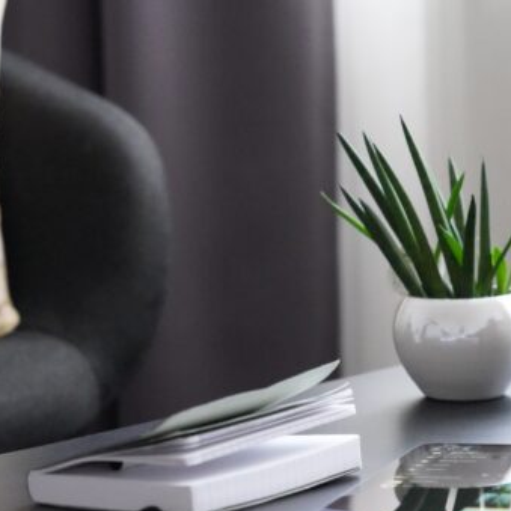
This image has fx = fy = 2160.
the white ceramic pot observed depth (inches): 52.6
